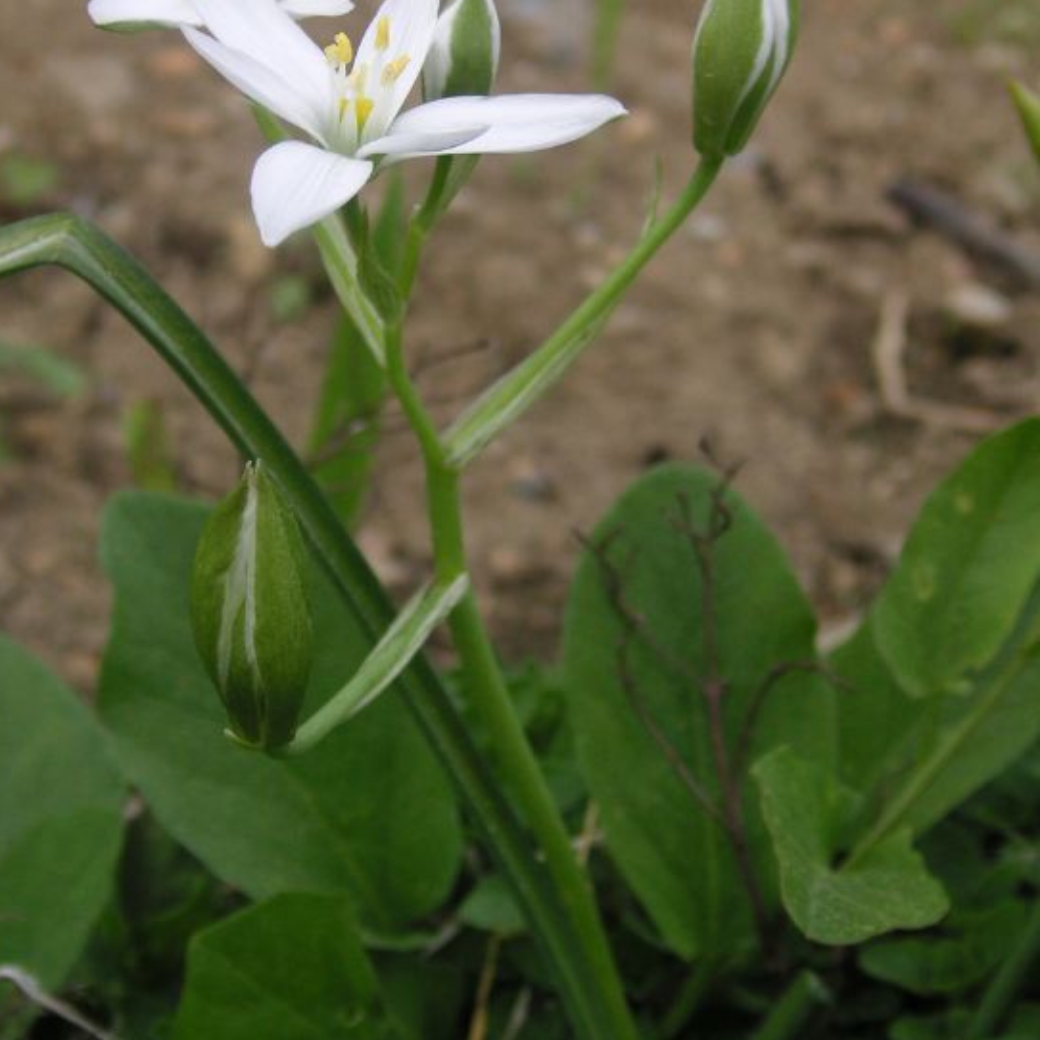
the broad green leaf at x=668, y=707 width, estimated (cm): 2
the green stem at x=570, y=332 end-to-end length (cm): 3
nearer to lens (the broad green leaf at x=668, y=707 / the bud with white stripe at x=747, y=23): bud with white stripe
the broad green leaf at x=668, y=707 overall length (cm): 4
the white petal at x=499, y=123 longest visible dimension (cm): 2
